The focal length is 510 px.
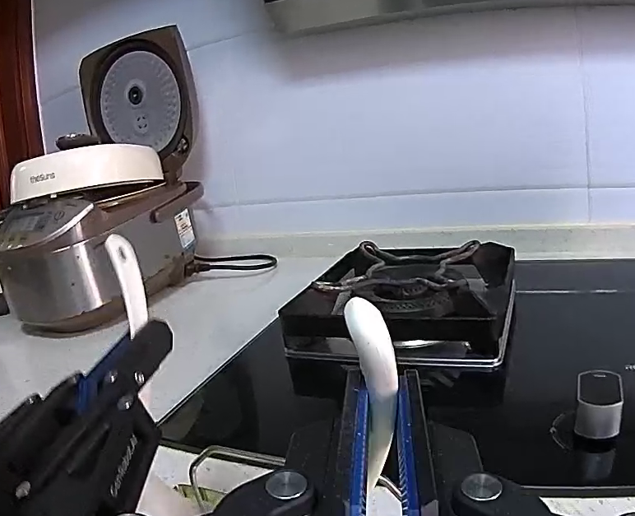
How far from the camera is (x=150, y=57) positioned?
828 millimetres

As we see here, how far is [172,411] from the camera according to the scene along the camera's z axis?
1.402 feet

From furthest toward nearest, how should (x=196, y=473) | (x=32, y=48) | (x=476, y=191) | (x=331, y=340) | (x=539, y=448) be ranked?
(x=32, y=48) > (x=476, y=191) > (x=331, y=340) > (x=196, y=473) > (x=539, y=448)

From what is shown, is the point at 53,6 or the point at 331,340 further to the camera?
the point at 53,6

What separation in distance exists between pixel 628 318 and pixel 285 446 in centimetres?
36.8

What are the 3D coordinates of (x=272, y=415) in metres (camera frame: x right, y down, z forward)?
(-0.039, 0.131, 0.410)

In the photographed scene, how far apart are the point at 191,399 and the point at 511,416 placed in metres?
0.281

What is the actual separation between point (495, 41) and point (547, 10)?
0.094m

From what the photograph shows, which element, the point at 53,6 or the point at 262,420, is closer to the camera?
the point at 262,420

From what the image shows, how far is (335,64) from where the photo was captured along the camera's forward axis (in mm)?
779

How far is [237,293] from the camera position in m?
0.746

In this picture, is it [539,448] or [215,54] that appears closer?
[539,448]

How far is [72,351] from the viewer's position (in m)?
0.622

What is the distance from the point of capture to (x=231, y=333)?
0.605m

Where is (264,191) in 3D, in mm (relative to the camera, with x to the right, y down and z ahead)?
(-96, -119, 904)

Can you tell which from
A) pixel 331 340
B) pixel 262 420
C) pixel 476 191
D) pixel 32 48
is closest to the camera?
pixel 262 420

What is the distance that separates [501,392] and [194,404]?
0.269 metres

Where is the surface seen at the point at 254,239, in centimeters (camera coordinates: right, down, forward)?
(-11.6, -3.5, 92.9)

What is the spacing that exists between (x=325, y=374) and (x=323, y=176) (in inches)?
17.97

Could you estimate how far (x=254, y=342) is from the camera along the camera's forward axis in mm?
554

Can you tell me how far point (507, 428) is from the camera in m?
0.335

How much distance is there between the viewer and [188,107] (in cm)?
84.7

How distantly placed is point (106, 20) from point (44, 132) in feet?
1.132
